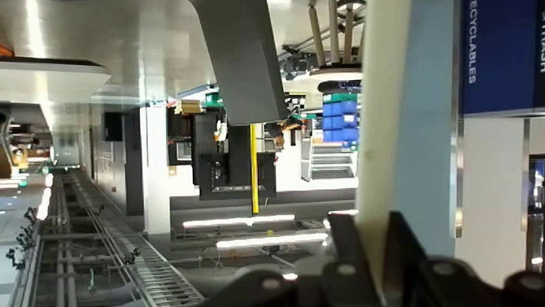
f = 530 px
Query: please estimate depth for the fork at column 384, row 97
Result: 0.5 feet
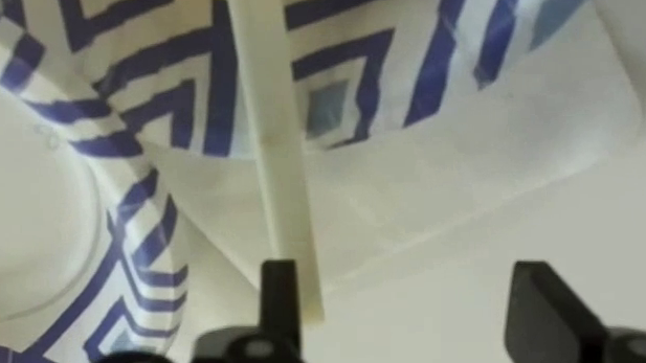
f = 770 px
Query: please estimate depth for the blue-and-white patterned bowl at column 173, row 83
Result: 0.5 feet
